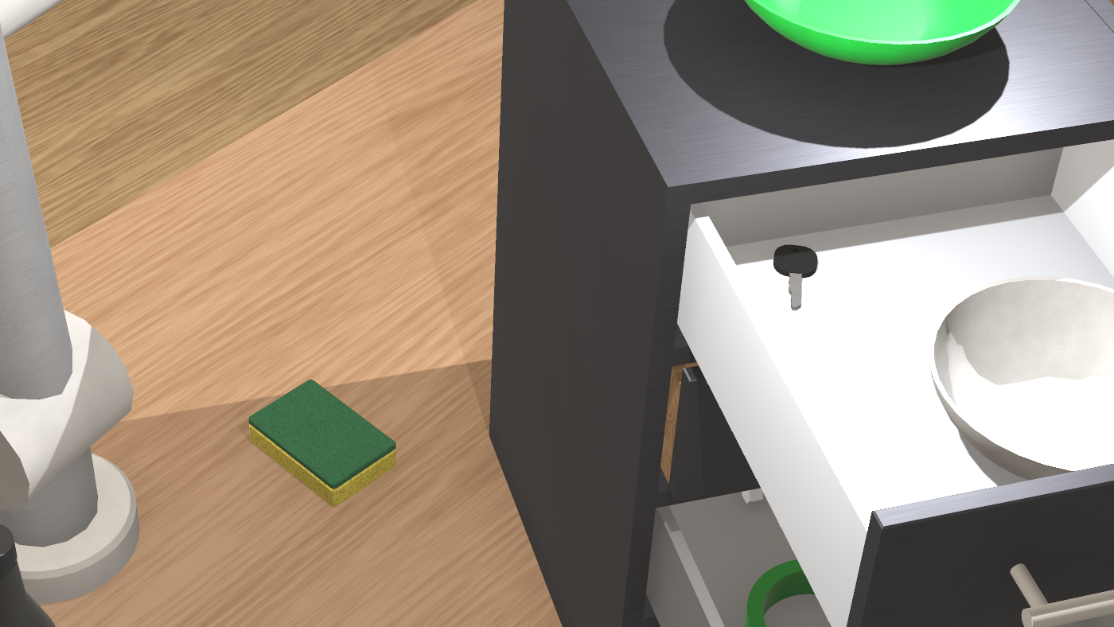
[INFO] Euclidean pixel (710, 592)–the key at (795, 268) (feet): 0.8
[INFO] the sponge at (322, 442) depth estimate (feet): 5.2
[INFO] pixel (77, 415)-pixel (850, 87) closer to camera: pixel (850, 87)
[INFO] pixel (297, 392) camera distance (feet): 5.3
[INFO] depth of pixel (768, 330) (feet): 3.4
[INFO] depth of the key at (795, 268) (feet): 4.0
